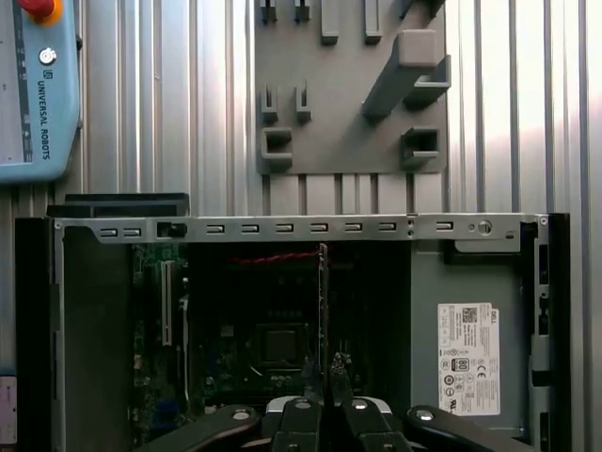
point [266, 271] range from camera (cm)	39.3
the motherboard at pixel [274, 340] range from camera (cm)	38.9
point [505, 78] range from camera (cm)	41.1
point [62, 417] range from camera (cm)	24.4
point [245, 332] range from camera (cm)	39.3
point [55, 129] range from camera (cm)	37.1
